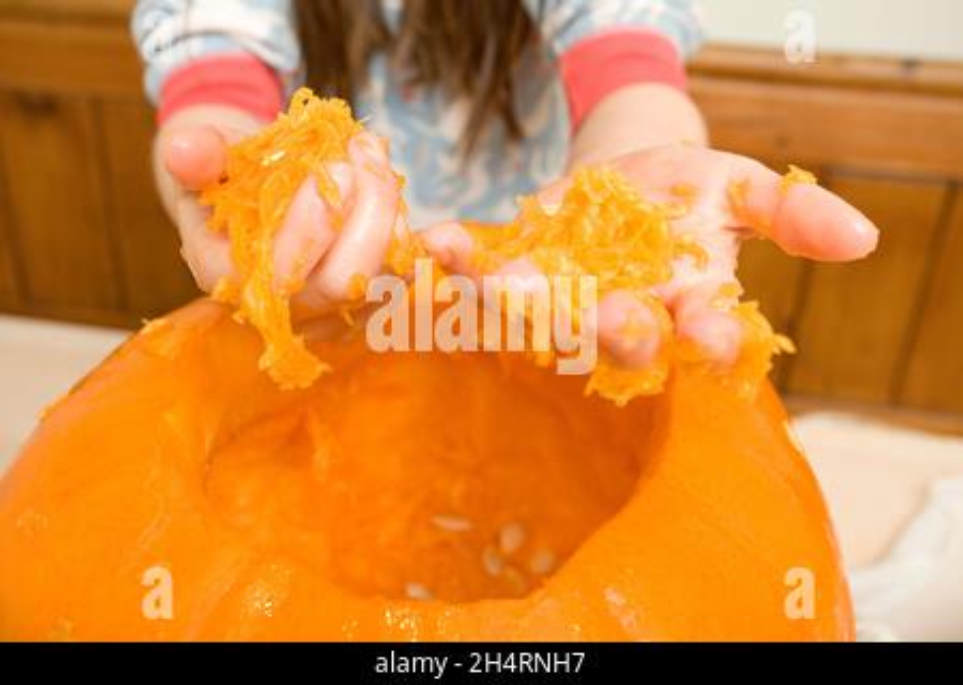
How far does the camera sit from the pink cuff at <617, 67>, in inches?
33.6
